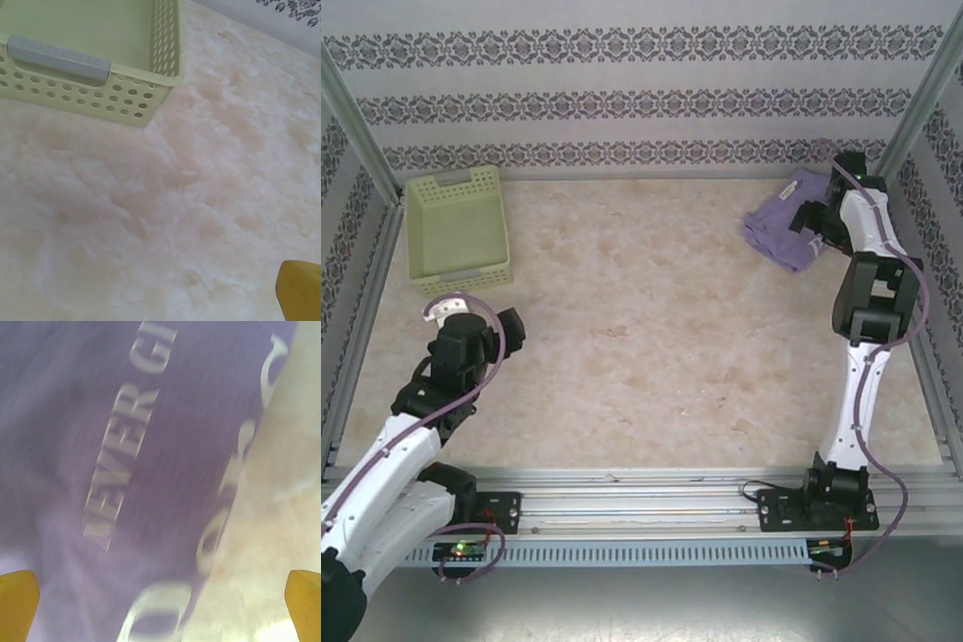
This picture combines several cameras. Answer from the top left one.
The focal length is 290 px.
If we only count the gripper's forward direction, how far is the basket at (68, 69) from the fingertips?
About 174 millimeters
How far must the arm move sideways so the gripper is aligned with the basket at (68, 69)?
52 millimeters to the left
